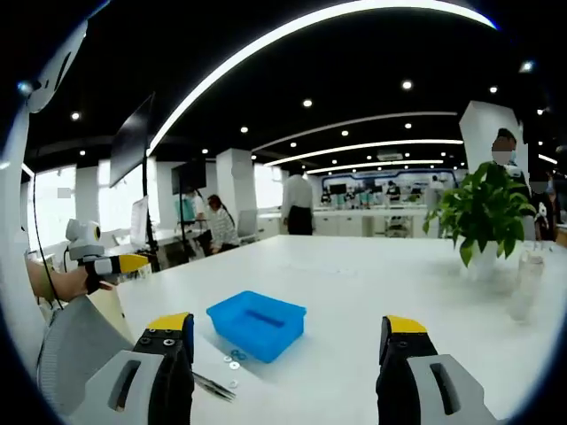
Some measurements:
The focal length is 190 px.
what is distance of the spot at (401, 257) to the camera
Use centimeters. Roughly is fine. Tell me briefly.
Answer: That's 65 centimeters.
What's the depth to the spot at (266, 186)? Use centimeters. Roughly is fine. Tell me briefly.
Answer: Close to 555 centimeters.
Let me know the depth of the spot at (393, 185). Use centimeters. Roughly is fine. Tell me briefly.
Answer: The camera is 439 centimeters from the spot at (393, 185).
